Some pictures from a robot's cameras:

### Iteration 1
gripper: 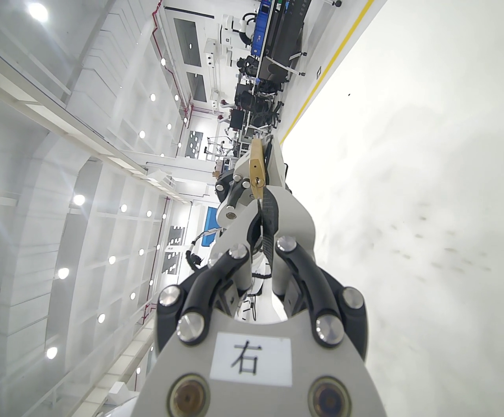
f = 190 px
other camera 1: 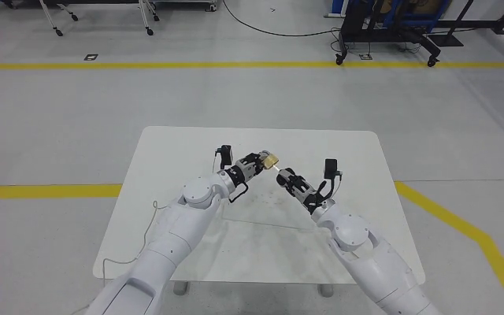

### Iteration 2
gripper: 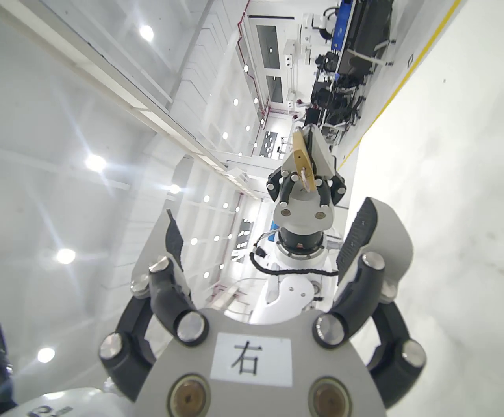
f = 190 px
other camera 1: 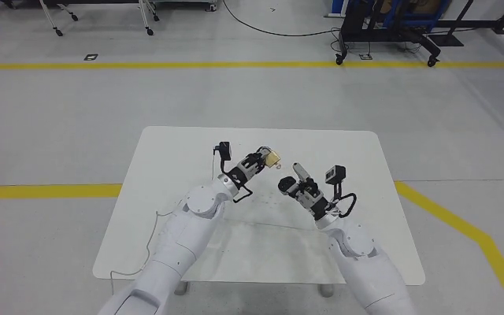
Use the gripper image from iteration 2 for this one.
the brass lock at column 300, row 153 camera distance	19 centimeters
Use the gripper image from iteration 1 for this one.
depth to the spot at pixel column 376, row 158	25 centimeters
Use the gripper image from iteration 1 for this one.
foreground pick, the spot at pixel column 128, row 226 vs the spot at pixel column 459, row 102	The spot at pixel column 459, row 102
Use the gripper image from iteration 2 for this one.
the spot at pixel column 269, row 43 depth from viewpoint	557 centimeters
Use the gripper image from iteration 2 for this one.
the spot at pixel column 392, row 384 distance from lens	6 centimeters
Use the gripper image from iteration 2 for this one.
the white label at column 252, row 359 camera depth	6 centimeters
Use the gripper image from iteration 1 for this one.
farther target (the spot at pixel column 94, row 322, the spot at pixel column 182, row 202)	The spot at pixel column 182, row 202
